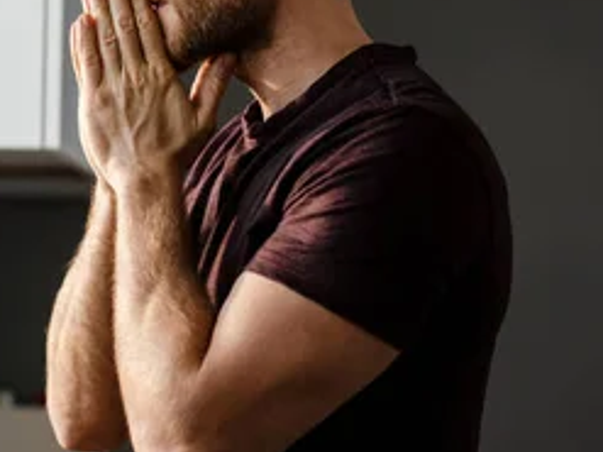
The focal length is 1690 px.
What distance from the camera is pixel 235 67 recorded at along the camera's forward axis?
1509 mm

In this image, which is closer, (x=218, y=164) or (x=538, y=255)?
(x=218, y=164)

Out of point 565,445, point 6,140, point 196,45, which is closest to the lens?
point 196,45

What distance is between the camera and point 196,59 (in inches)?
57.5

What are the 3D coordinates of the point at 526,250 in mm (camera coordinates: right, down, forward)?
(456, 50, 3469)

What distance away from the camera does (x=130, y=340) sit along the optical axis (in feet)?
4.21

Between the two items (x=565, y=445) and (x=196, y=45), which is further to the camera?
(x=565, y=445)

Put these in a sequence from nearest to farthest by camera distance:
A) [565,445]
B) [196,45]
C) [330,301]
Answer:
[330,301], [196,45], [565,445]

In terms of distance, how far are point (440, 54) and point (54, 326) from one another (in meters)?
2.08

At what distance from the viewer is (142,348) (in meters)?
1.27

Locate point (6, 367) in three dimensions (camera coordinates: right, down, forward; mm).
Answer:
(-544, 261, 3100)

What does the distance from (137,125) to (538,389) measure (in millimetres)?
2187

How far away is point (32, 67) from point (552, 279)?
1.61 m

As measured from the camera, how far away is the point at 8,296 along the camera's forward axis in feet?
10.2

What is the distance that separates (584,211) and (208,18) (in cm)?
212

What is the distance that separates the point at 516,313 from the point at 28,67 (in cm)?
158

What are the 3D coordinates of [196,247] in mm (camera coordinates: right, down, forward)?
(-88, 18, 1412)

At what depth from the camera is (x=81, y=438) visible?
1521mm

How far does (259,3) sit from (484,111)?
2.05m

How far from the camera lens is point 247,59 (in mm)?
1486

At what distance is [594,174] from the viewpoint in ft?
11.4

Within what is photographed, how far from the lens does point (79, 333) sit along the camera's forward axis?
1.48 metres

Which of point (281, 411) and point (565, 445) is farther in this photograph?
point (565, 445)
